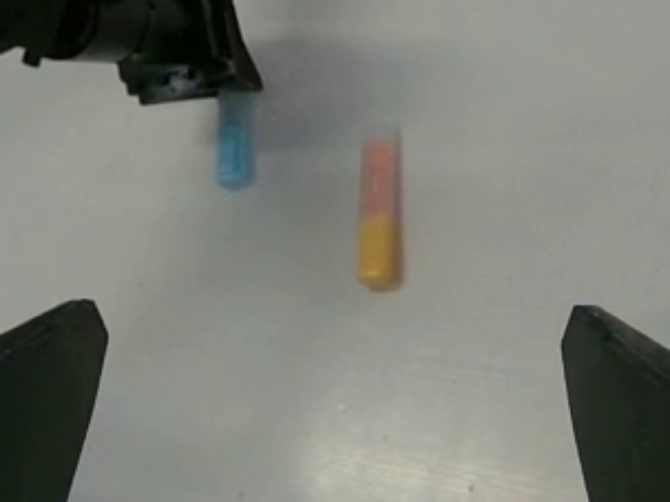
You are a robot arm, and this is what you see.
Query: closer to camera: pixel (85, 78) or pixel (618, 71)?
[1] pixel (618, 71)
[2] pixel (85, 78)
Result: 1
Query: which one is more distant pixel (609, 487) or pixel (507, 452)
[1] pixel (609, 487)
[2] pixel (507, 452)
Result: 2
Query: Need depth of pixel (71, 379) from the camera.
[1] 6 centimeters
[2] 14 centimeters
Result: 2
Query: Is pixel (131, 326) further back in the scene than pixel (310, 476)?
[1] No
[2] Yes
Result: 2
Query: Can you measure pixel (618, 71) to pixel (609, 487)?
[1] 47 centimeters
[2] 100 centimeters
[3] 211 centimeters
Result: 1
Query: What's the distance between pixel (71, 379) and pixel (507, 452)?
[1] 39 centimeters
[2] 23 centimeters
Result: 1
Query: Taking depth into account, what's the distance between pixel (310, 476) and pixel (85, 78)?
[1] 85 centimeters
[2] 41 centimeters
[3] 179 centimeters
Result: 2
